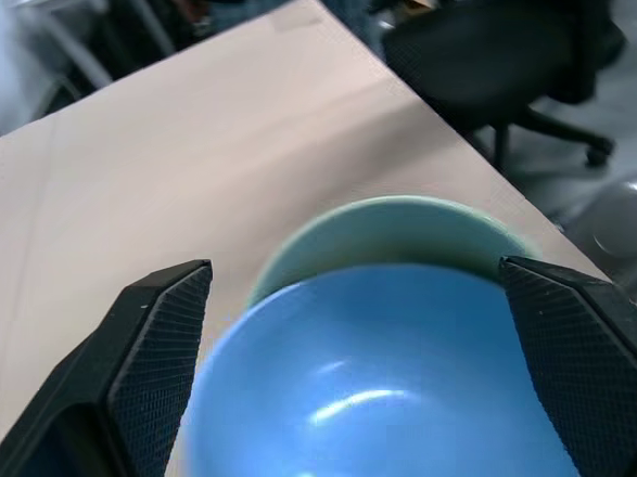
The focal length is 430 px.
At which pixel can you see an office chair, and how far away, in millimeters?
(511, 49), 843 millimeters

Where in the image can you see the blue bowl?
(404, 392)

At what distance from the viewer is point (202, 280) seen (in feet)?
0.318

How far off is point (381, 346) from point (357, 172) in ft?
0.547

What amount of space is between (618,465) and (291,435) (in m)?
0.139

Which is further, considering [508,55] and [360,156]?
[508,55]

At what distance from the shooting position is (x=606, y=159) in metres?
1.057

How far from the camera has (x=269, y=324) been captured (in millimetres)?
176

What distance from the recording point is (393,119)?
352mm

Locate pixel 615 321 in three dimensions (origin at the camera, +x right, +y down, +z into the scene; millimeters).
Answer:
(46, 13, 66)

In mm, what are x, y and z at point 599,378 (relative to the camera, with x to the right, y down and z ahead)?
(44, 22, 67)

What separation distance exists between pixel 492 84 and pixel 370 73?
1.713 ft

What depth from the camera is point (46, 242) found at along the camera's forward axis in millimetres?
397

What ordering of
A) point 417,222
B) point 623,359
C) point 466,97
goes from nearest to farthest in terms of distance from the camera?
point 623,359
point 417,222
point 466,97

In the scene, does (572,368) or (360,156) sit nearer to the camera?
(572,368)

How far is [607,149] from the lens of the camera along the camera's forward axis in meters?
1.038

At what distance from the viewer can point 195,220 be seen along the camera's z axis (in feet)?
1.141

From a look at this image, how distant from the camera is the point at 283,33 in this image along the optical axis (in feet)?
1.698
